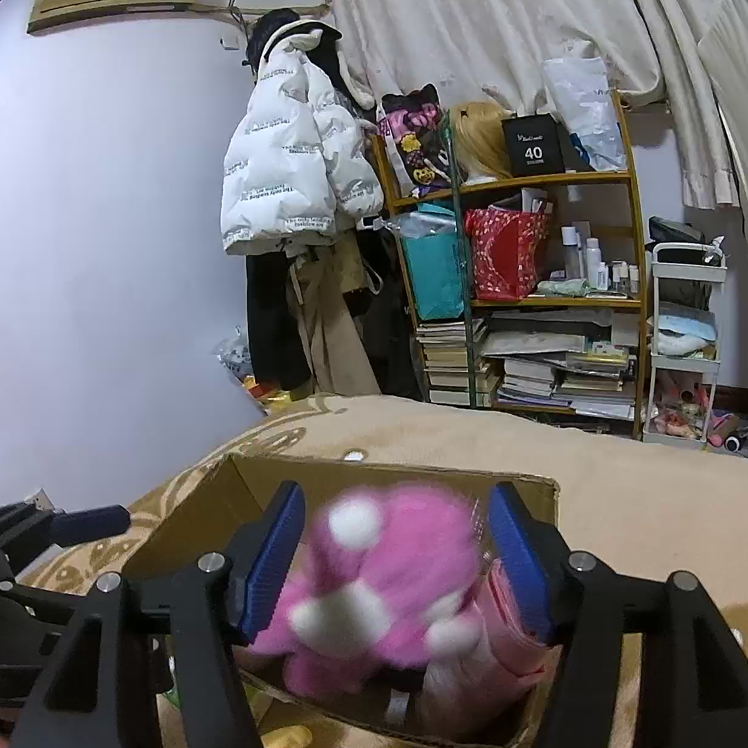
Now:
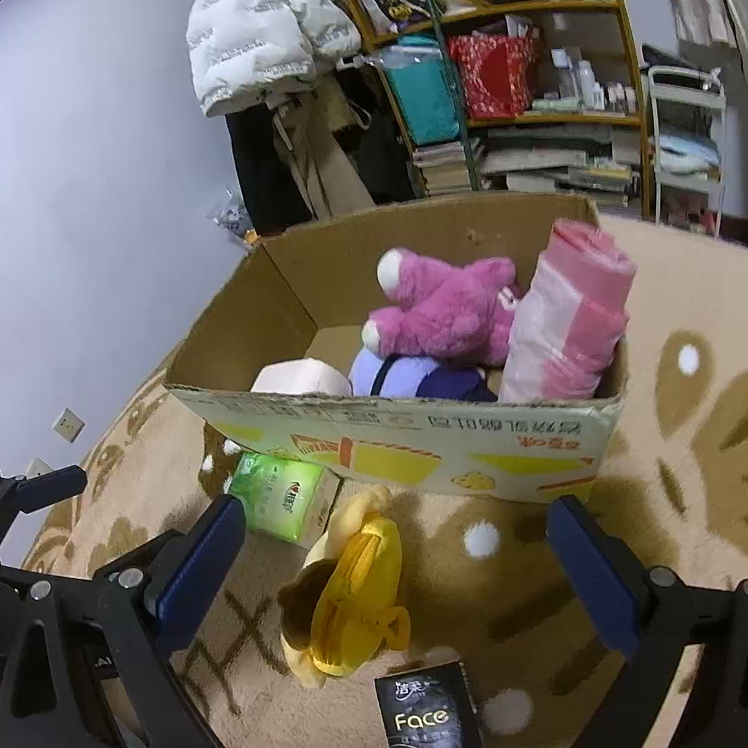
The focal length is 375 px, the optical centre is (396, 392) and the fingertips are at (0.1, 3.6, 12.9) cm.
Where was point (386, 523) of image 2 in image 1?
out of view
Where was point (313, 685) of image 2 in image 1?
out of view
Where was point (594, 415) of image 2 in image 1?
out of view
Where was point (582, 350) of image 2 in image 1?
[492, 691]
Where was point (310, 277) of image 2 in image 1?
[272, 500]
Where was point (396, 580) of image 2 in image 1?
out of view
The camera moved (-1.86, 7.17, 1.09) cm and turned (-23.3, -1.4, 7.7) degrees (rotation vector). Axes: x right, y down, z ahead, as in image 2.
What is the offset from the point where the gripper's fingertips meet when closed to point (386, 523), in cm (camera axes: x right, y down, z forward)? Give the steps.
In image 1: out of view, so can't triangulate
Estimated depth ≈ 16.7 cm
Right of the camera ≈ -0.5 cm
Down from the camera ≈ 6.1 cm
Offset = (right, down, depth) − fingertips = (-0.5, 6.1, 16.7) − (0.1, 3.6, 12.9) = (-0.6, 2.5, 3.8) cm
Between the fingers? no
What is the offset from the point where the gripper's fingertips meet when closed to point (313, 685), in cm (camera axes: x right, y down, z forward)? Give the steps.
In image 1: out of view, so can't triangulate
Estimated depth ≈ 13.9 cm
Right of the camera ≈ -4.1 cm
Down from the camera ≈ 14.5 cm
Offset = (right, down, depth) − fingertips = (-4.1, 14.5, 13.9) − (0.1, 3.6, 12.9) = (-4.2, 10.9, 1.0) cm
Between the fingers? no
